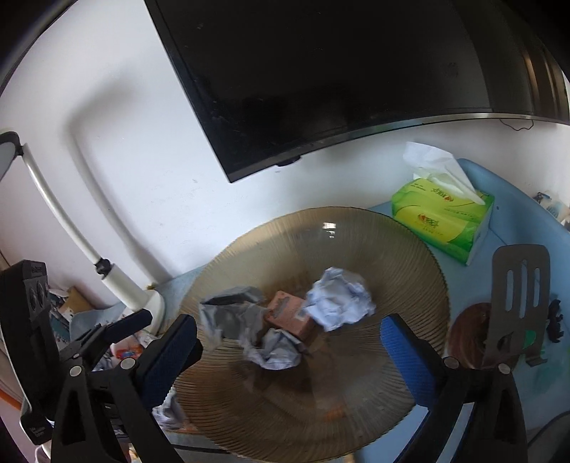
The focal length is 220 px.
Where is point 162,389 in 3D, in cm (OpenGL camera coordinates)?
(-4.8, -5.4, -6.2)

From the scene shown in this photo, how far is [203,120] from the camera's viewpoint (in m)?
0.172

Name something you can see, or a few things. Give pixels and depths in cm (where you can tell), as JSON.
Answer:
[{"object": "ribbed amber glass bowl", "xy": [356, 410]}, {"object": "blue bench", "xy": [474, 281], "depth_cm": 19.8}, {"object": "small pinkish-brown box", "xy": [289, 313], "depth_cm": 23.1}]

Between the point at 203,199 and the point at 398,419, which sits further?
the point at 203,199

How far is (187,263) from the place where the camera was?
1.317 feet

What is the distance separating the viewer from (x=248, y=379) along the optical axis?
20.3cm

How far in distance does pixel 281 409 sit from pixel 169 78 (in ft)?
1.357

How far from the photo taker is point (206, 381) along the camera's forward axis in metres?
0.210

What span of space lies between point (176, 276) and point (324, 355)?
1.143ft

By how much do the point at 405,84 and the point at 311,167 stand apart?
18.5cm

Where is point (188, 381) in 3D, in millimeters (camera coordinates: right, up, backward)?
(-117, -158, -210)

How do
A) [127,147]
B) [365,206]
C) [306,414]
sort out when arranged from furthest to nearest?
[365,206]
[127,147]
[306,414]

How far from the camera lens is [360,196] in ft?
1.138

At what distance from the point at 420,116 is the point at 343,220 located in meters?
0.163

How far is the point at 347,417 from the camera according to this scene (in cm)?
14.2

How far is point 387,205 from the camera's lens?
1.151 ft

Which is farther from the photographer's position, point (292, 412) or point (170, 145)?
point (170, 145)

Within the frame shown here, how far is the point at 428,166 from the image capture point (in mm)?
235
